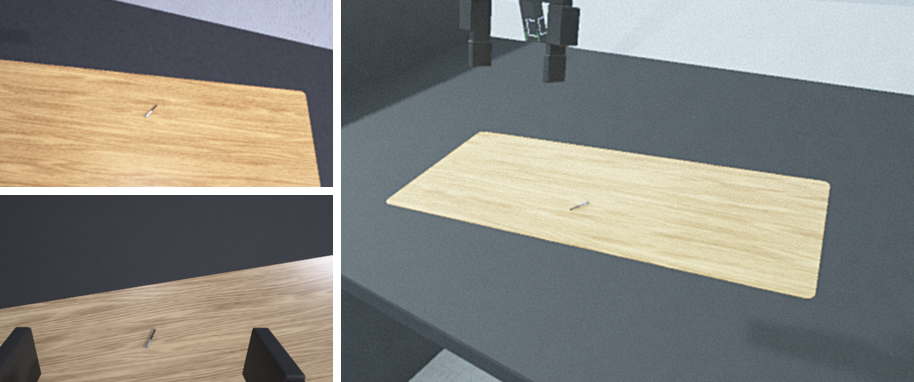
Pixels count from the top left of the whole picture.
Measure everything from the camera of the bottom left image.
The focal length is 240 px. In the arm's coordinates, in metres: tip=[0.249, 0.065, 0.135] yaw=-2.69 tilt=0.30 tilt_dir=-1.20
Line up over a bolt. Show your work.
Bolt: pixel (150, 340)
Where the gripper would land: (137, 276)
Error right in the image ≈ 0.015 m
Error up in the image ≈ -0.082 m
Image right, in the arm's axes = (cos(yaw), sin(yaw)) = (cos(-2.69), sin(-2.69)) = (-0.900, -0.436)
Image up, in the arm's axes = (-sin(yaw), cos(yaw)) = (0.436, -0.900)
Move = error right · image right + error up · image up = 0.015 · (-0.900, -0.436) + (-0.082) · (0.436, -0.900) = (-0.049, 0.067) m
Target = tip + move = (0.249, 0.065) + (-0.049, 0.067) = (0.200, 0.132) m
Length of the move = √((-0.049)² + 0.067²) = 0.083 m
Lined up already (within 0.02 m)? 0.083 ≥ 0.02, so no
